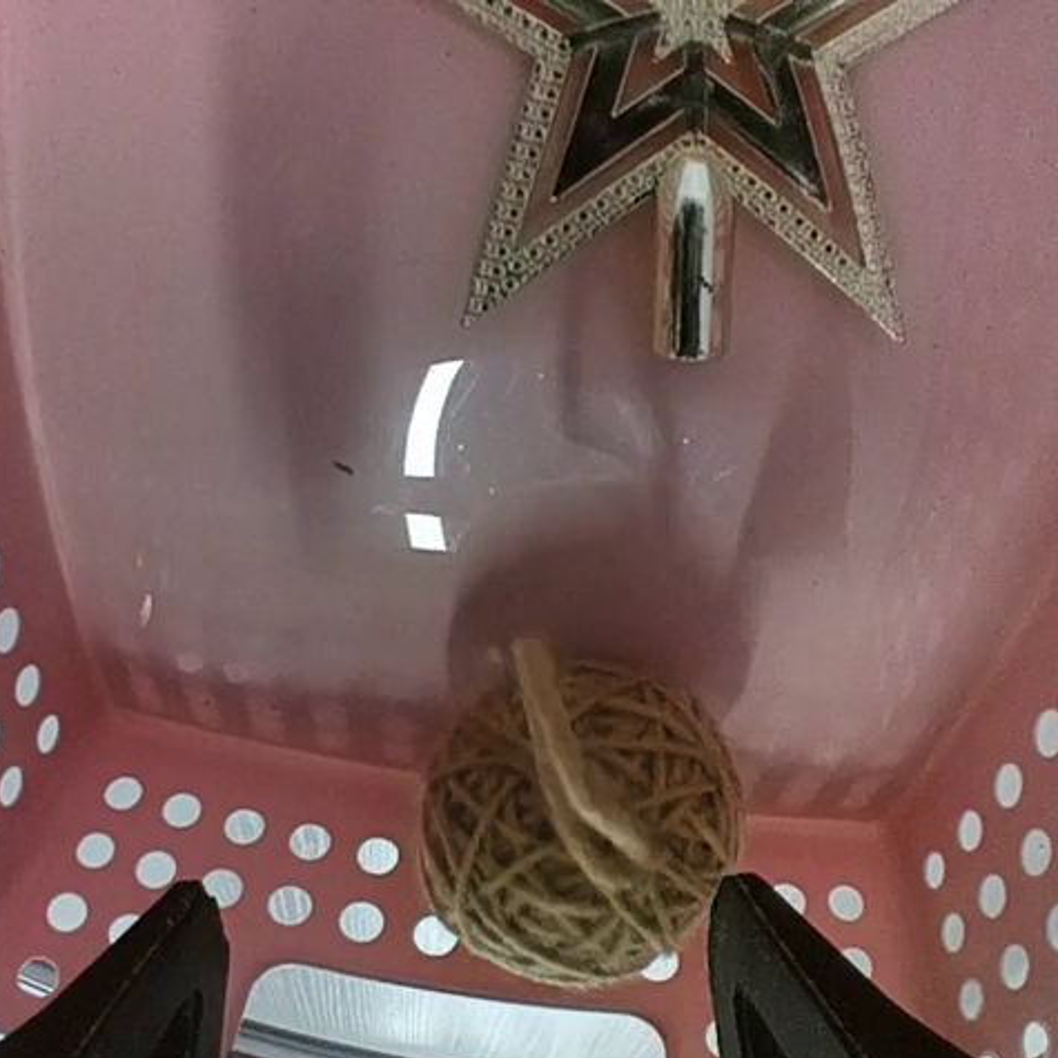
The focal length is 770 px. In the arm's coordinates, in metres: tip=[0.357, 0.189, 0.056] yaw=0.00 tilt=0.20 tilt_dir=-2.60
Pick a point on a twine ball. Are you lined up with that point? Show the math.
Twine ball: pixel (582, 825)
Spot straight below the gripper: (498, 764)
Offset right in the image ~ 0.014 m
Offset up in the image ~ -0.002 m
Image right, in the arm's axes = (cos(yaw), sin(yaw)) = (cos(0.00), sin(0.00)) = (1.000, 0.000)
Image up, in the arm's axes = (-sin(yaw), cos(yaw)) = (0.000, 1.000)
Move = offset right * image right + offset up * image up = 0.014 * (1.000, 0.000) + (-0.002) * (0.000, 1.000) = (0.014, -0.002) m
Goal = tip + move = (0.357, 0.189) + (0.014, -0.002) = (0.371, 0.187) m
Length of the move = sqrt(0.014**2 + (-0.002)**2) = 0.014 m
Lined up (within 0.02 m)? 0.014 < 0.02, so yes
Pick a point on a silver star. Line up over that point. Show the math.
Silver star: pixel (689, 134)
Spot straight below the gripper: (498, 764)
Offset right in the image ~ 0.021 m
Offset up in the image ~ 0.091 m
Image right, in the arm's axes = (cos(yaw), sin(yaw)) = (cos(0.00), sin(0.00)) = (1.000, 0.000)
Image up, in the arm's axes = (-sin(yaw), cos(yaw)) = (0.000, 1.000)
Move = offset right * image right + offset up * image up = 0.021 * (1.000, 0.000) + 0.091 * (0.000, 1.000) = (0.021, 0.091) m
Goal = tip + move = (0.357, 0.189) + (0.021, 0.091) = (0.378, 0.280) m
Length of the move = sqrt(0.021**2 + 0.091**2) = 0.093 m
Lined up to begin with (within 0.02 m)? 0.093 >= 0.02, so no
